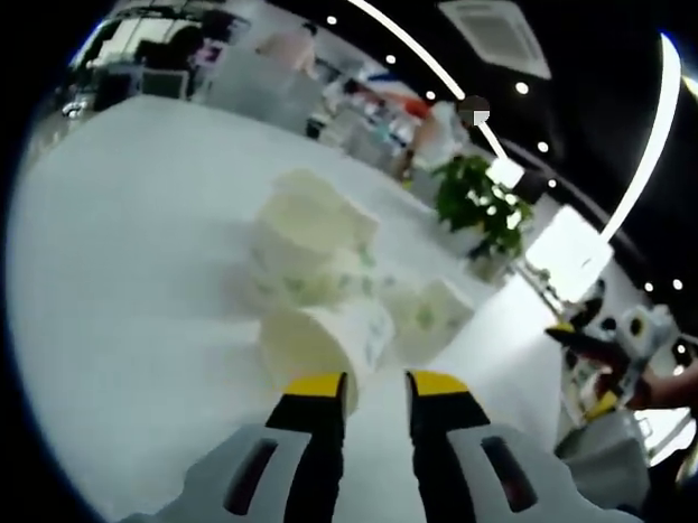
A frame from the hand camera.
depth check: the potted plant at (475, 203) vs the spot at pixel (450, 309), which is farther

The potted plant at (475, 203), I'd say.

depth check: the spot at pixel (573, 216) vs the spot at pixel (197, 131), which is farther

The spot at pixel (573, 216), I'd say.

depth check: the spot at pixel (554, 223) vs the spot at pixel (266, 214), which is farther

The spot at pixel (554, 223), I'd say.

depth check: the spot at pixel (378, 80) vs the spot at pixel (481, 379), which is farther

The spot at pixel (378, 80), I'd say.

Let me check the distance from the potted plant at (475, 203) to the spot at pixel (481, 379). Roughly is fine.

approx 50 cm

